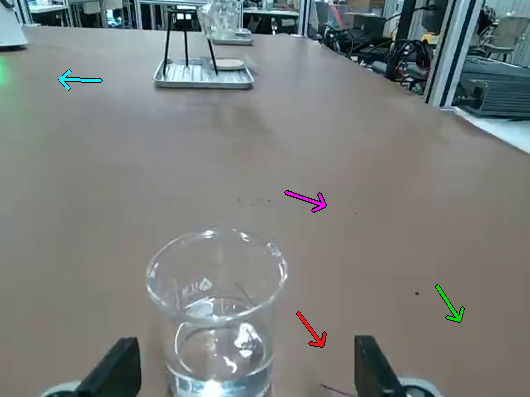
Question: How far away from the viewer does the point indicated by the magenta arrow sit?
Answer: 0.347 metres

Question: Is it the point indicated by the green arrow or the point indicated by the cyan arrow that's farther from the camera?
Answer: The point indicated by the cyan arrow

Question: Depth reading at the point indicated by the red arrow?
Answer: 0.205 metres

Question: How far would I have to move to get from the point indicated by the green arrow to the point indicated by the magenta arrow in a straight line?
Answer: 0.155 metres

